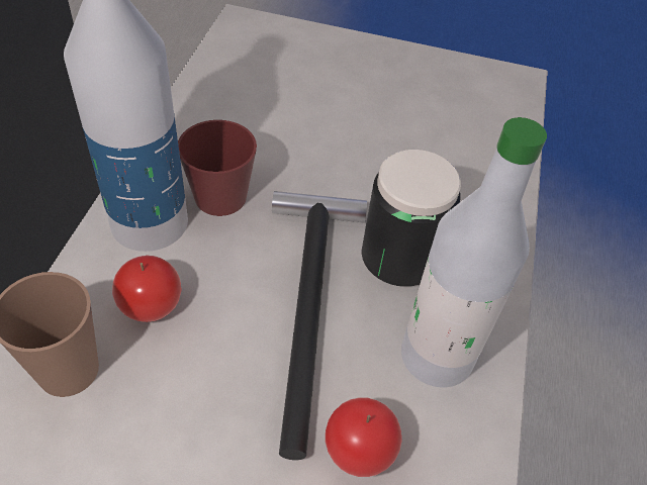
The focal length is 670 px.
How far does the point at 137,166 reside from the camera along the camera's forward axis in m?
0.65

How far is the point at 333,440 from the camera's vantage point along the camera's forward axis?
0.58 meters

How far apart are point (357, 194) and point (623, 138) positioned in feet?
4.37

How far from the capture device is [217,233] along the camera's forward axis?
773 mm

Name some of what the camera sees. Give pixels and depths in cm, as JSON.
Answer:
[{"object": "cup", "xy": [217, 155], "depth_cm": 80.2}, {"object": "jar", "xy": [407, 214], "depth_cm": 65.5}, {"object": "bottle", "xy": [473, 264], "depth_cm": 52.2}, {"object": "hammer", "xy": [308, 307], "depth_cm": 68.7}]

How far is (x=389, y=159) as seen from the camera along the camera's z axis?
68.1 centimetres

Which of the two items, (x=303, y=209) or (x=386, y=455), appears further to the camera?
(x=303, y=209)

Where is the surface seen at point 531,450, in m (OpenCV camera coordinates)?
(0.394, 0.394, 1.271)

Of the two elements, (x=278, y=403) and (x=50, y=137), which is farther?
(x=50, y=137)

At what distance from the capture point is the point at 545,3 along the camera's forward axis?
7.564 feet

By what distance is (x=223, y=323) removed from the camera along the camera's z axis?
0.70 metres

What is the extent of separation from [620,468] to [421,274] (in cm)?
80.3

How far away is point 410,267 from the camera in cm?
70.9

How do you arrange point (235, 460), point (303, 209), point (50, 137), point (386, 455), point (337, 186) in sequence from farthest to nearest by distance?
point (50, 137) → point (337, 186) → point (303, 209) → point (235, 460) → point (386, 455)

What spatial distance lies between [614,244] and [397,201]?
3.803 ft

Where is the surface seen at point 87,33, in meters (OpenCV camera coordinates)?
(-0.197, -0.174, 0.559)

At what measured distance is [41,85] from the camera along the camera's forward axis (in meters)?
1.15

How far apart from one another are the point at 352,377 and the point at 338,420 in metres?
0.09
